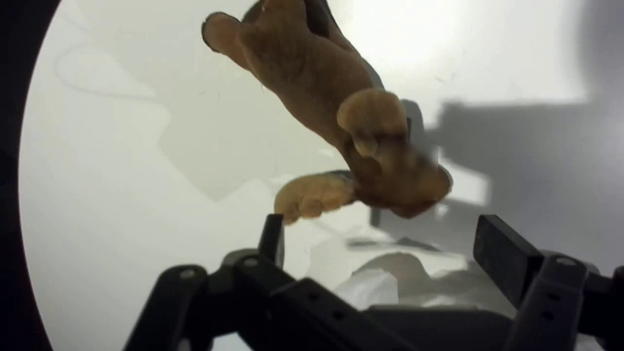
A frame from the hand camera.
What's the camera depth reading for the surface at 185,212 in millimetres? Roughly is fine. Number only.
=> 382
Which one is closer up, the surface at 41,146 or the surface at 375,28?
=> surface at 375,28
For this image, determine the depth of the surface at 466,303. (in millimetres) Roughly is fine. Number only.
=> 273
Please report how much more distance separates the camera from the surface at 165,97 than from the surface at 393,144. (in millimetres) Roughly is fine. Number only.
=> 131
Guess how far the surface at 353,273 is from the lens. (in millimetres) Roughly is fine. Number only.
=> 335
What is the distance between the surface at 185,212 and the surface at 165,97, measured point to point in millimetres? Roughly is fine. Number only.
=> 121
